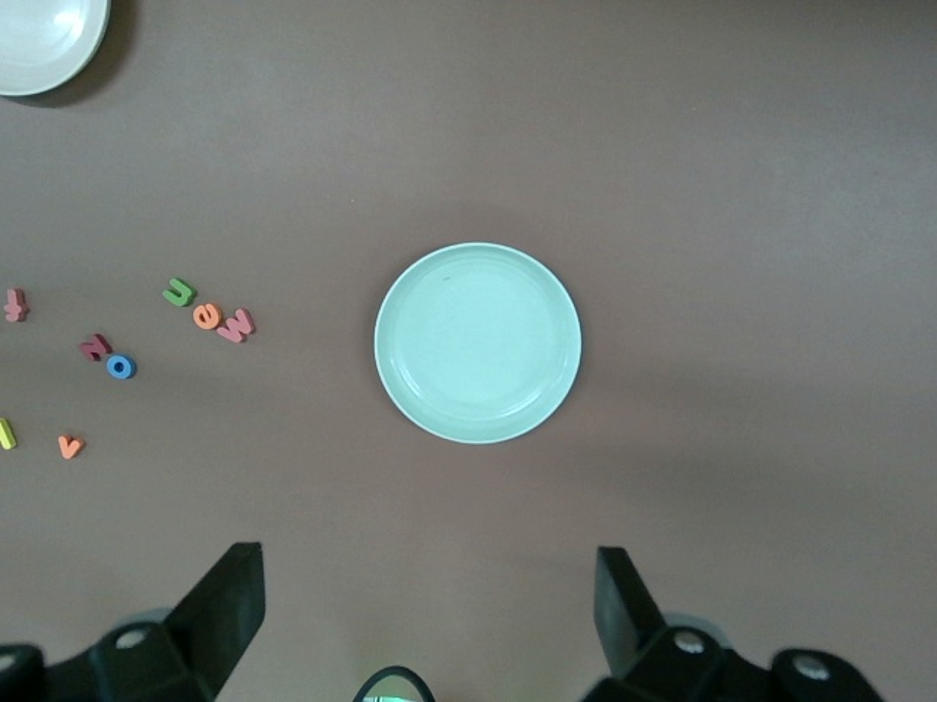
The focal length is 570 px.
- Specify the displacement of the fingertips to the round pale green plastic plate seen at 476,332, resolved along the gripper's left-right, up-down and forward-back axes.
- 1.9 cm to the right, 3.4 cm up, 40.5 cm forward.
